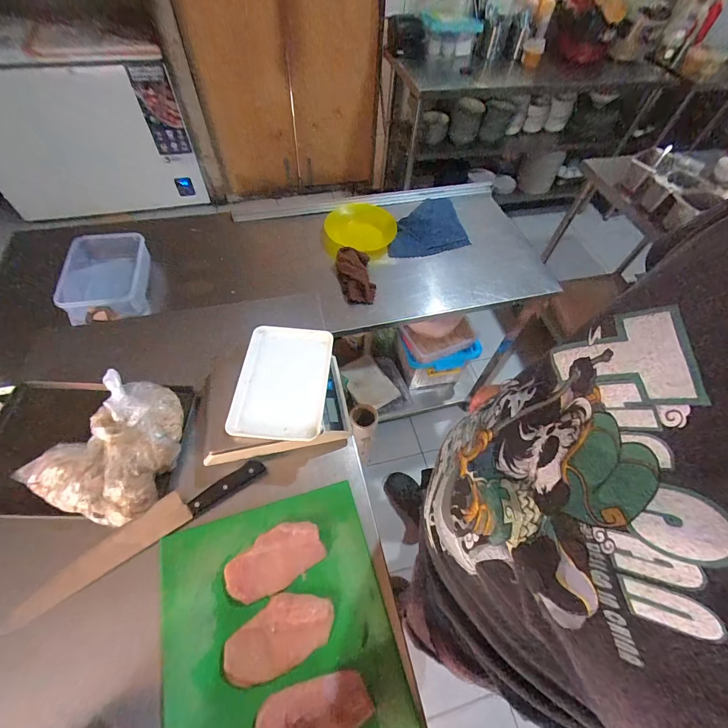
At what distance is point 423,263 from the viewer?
1.016 m

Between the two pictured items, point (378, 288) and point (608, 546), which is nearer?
point (608, 546)

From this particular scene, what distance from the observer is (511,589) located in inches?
11.35

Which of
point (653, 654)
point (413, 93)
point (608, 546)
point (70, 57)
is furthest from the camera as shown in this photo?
point (70, 57)

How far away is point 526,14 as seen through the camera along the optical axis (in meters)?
1.676

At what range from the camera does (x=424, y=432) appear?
1.521m

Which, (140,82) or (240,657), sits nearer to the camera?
(240,657)

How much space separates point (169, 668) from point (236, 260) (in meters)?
1.008

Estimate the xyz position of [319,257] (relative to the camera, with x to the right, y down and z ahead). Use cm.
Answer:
(-14.8, -35.7, 118.7)

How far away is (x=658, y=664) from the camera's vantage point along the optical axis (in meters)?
0.167

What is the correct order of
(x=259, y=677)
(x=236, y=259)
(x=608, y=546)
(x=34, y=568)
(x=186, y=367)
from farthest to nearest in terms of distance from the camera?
(x=236, y=259) > (x=186, y=367) > (x=34, y=568) > (x=259, y=677) > (x=608, y=546)

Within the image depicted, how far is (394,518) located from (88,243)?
50.22 inches

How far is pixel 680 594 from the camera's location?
0.546 ft

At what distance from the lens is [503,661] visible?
34.6cm

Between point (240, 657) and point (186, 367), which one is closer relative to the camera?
point (240, 657)

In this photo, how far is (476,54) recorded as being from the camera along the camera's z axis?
1758mm

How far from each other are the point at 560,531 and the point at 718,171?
175.4cm

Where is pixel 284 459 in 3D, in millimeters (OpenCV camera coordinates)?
(-143, 171, 638)

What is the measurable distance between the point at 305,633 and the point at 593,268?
6.051ft

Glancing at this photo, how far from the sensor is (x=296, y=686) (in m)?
0.453

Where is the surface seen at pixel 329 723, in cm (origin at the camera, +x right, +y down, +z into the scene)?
(-4.1, 42.7, 42.2)

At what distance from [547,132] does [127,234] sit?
2.160m

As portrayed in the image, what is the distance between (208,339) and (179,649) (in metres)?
0.616
